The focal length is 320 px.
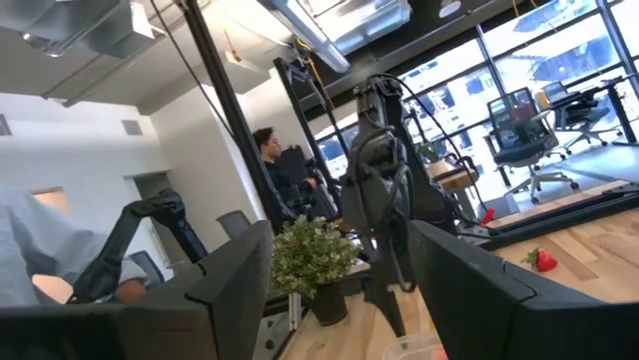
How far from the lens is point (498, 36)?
4048 mm

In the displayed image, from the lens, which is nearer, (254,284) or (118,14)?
(254,284)

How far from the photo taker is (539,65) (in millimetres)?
3967

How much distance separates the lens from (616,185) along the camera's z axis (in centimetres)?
70.0

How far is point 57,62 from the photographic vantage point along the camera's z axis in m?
2.921

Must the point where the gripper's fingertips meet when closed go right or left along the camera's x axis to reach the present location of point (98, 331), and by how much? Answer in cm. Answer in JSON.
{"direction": "left", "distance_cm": 3.4}

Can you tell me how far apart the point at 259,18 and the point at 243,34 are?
0.270 metres

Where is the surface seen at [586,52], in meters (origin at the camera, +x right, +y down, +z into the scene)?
(3.212, -1.496, 3.834)

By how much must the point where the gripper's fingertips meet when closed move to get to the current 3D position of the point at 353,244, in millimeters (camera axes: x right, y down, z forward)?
(63, 115, 548)

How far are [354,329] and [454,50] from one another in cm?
438.1

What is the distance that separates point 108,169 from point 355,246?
3793 mm

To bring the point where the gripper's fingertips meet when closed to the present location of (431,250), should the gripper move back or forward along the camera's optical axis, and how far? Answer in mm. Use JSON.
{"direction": "back", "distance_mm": 19}

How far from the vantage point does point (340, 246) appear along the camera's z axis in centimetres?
64.2

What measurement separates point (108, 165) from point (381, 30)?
140.69 inches

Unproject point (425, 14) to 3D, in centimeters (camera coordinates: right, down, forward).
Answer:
(139.1, -209.4, 413.6)

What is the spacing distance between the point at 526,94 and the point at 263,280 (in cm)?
421.4

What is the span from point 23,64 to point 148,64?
103.7cm

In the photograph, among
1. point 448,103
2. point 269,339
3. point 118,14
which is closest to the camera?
point 269,339

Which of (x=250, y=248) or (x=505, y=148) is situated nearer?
(x=250, y=248)

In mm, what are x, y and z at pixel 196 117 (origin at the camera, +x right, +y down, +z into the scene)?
(-1540, -772, 4129)

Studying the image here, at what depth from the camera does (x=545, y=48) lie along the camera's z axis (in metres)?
3.936

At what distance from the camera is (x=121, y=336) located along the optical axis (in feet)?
0.113

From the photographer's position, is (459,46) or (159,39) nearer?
(159,39)

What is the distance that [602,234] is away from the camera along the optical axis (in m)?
0.568

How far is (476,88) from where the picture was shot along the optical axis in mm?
4110

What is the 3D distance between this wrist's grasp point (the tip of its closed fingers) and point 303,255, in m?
0.534

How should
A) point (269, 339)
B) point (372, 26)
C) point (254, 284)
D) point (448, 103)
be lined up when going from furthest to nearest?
1. point (448, 103)
2. point (372, 26)
3. point (269, 339)
4. point (254, 284)
